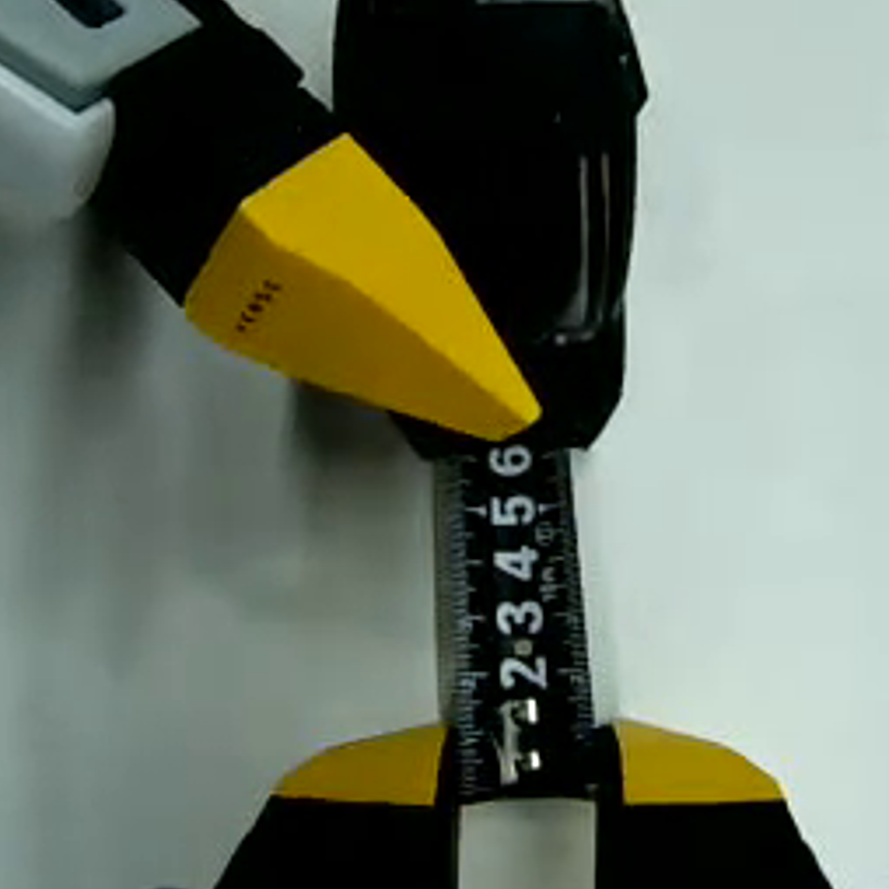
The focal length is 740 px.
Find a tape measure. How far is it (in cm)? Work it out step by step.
Pixel: (509, 586)
Edges: (441, 626), (581, 615)
Apparent size = sqrt((581 - 441)^2 + (626 - 615)^2) = 140 px
Physical size ≈ 2.3 cm
Distance from the camera = focal length * physical size / apparent size = 740 * 2.3 / 140 = 12.2 cm
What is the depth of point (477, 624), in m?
0.114
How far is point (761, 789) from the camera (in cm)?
8.0
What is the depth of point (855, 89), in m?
0.197
